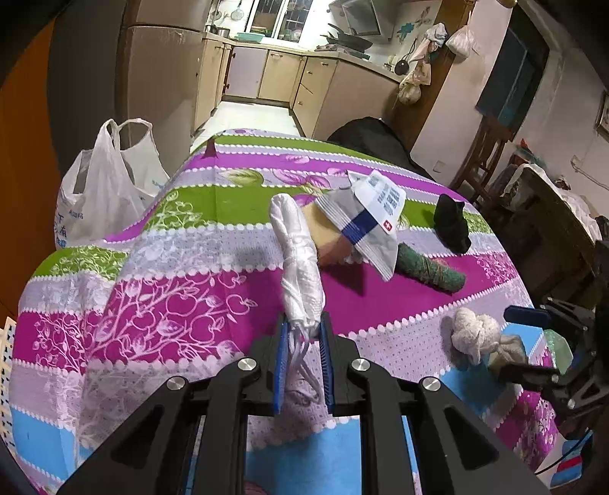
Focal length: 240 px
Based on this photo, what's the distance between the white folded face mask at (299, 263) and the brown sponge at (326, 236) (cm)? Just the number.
5.2
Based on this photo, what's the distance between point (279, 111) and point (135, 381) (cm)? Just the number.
281.2
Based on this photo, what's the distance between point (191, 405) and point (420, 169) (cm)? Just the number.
157.7
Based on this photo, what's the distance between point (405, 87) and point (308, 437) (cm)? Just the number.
165.5
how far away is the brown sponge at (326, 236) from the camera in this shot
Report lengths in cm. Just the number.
16.9
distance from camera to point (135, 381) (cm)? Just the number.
9.4
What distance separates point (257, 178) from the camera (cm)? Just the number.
26.4
